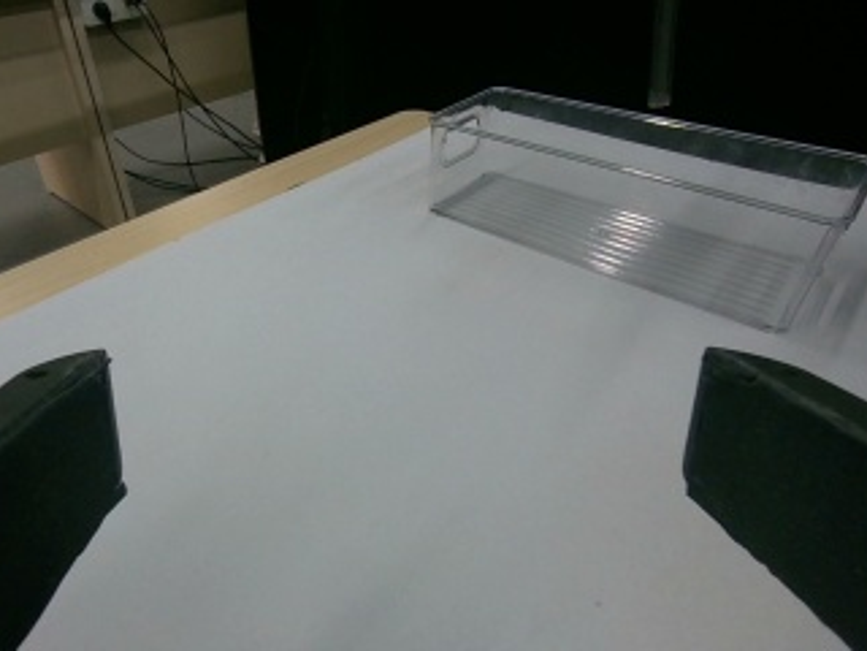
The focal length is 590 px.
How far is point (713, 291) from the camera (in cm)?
36.0
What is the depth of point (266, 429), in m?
0.289
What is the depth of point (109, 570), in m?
0.233
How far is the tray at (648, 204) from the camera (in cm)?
36.0
